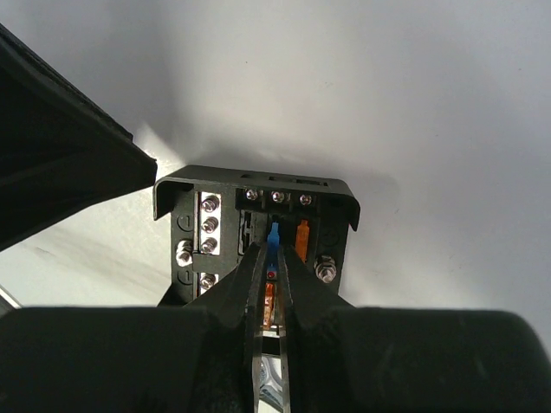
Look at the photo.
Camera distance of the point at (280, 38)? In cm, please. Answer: 15.0 cm
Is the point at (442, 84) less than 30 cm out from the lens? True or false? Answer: true
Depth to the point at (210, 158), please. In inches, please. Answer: 6.6 in
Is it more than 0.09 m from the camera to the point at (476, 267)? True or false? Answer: true
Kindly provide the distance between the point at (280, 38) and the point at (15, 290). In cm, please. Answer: 20.6 cm
